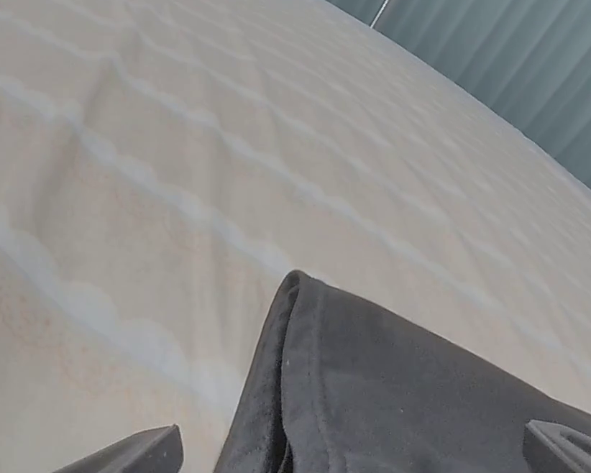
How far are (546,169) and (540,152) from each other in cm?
21.9

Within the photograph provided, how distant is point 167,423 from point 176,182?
12.5 cm

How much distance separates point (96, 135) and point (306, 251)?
13.3 centimetres

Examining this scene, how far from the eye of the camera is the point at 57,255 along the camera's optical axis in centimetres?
13.6

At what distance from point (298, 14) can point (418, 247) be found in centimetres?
65.6

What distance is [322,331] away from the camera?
0.496 ft

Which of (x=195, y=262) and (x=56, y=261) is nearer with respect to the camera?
(x=56, y=261)

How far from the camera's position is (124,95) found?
0.766 ft

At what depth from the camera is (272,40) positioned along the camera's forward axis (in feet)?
1.531

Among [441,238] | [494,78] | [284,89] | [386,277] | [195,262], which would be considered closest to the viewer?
[195,262]

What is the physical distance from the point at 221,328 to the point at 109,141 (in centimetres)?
12.4

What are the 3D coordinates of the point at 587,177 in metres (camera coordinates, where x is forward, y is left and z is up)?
(1.405, -1.344, 0.289)

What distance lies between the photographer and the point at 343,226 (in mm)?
238

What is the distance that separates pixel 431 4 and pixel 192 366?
158.6 cm

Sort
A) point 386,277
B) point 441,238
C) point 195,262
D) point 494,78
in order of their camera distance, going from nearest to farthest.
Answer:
point 195,262 < point 386,277 < point 441,238 < point 494,78

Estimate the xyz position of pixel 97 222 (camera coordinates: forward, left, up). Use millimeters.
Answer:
(157, 87, 6)

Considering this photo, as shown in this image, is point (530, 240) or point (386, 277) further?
point (530, 240)

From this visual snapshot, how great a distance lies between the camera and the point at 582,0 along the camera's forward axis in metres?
1.036

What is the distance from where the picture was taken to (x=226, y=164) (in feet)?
0.753

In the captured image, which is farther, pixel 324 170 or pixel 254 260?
pixel 324 170

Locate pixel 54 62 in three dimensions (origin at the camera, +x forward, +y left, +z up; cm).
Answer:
(22.4, 16.8, 11.9)

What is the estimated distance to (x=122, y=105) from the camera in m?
0.224

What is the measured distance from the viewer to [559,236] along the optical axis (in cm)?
45.8
